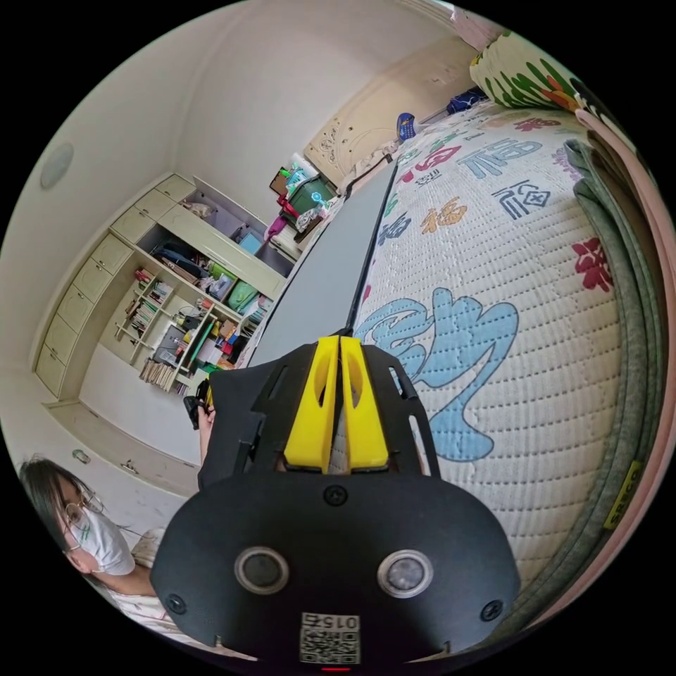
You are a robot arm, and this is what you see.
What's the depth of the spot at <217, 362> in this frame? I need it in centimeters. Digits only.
289
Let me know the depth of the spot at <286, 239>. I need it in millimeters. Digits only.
2589
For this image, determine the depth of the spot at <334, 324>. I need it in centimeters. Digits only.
33
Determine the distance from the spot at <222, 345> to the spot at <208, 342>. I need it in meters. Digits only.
0.24
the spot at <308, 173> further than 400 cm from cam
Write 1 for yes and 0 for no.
0
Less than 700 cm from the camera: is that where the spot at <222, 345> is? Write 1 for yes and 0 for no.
1
